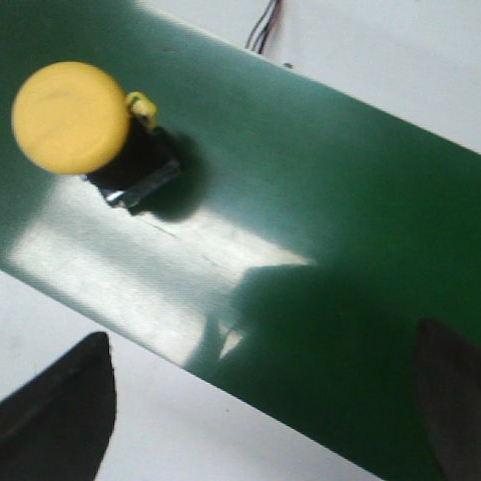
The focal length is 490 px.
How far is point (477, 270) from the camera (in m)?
0.213
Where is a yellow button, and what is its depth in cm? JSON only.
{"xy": [71, 119], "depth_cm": 15.7}
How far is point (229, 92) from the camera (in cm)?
22.6
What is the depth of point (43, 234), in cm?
22.4
